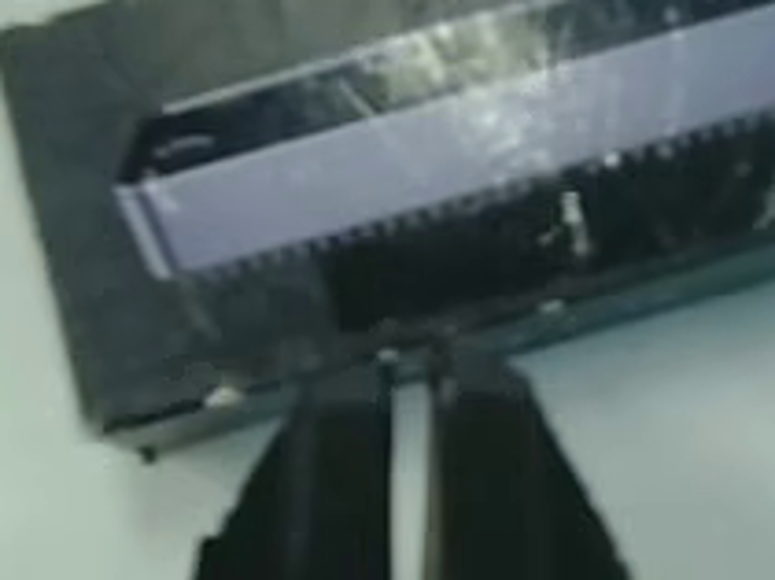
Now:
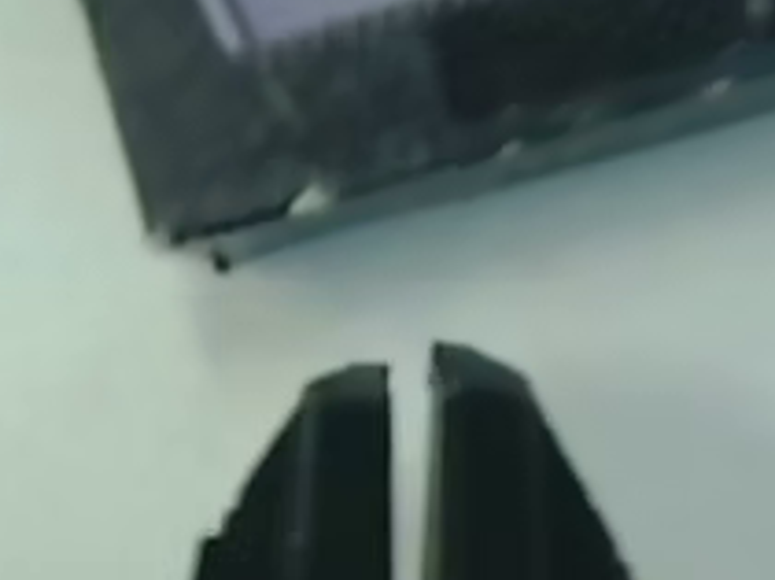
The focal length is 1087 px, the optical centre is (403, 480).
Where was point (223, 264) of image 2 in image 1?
[147, 454]
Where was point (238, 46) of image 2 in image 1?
[166, 274]
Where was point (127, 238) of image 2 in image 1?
[61, 430]
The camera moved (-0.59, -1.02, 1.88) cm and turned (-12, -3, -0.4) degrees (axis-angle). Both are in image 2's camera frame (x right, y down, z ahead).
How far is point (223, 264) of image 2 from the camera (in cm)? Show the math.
Same point in image 1: (147, 454)
Lens distortion: small
With the camera's turn undone = (147, 454) rotated by (12, 3, 0.4) degrees = (201, 222)
Parallax in y = 222 - 264 = -42 px
Pixels from centre = 222 - 480 = -258 px
Depth = (focal length * move down - pixels from centre * move ahead) / parallax = (1087 * (-1.02) - (-258) * 1.88) / (-42) = (-1108.74 - (-485.04)) / (-42) = -623.7 / (-42) = 14.9 cm
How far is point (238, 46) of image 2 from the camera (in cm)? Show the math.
Same point in image 1: (166, 274)
Lens distortion: small
With the camera's turn undone = (166, 274) rotated by (12, 3, 0.4) degrees = (214, 27)
Parallax in x = 214 - 238 = -24 px
Pixels from centre = 214 - 403 = -189 px
Depth = (focal length * move right - pixels from centre * move ahead) / parallax = (1087 * (-0.59) - (-189) * 1.88) / (-24) = (-641.33 - (-355.32)) / (-24) = -286.01 / (-24) = 11.9 cm
